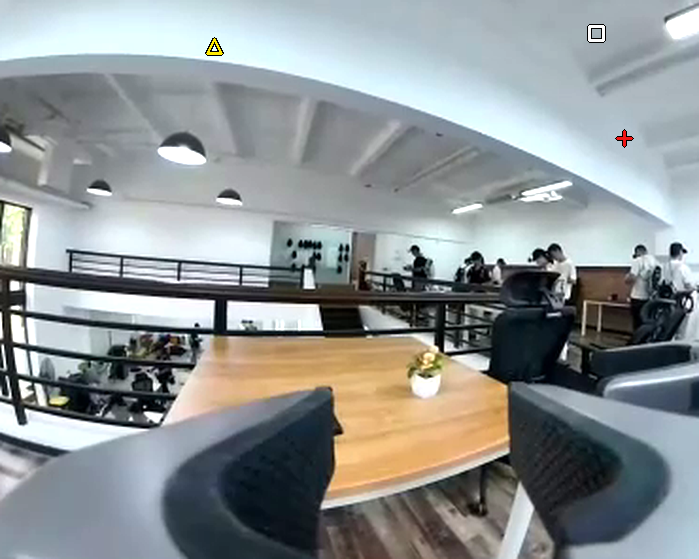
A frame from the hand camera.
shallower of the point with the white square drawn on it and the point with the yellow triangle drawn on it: point with the yellow triangle drawn on it
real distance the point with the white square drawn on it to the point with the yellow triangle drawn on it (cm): 327
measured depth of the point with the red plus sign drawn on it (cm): 229
